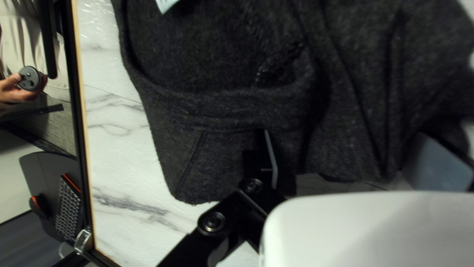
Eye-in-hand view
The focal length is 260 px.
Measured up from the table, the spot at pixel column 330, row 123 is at 5.0 centimetres.
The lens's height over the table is 18.8 centimetres.
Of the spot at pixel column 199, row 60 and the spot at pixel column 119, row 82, the spot at pixel column 119, row 82 is lower.
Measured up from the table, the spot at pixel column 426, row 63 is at 3.5 centimetres.
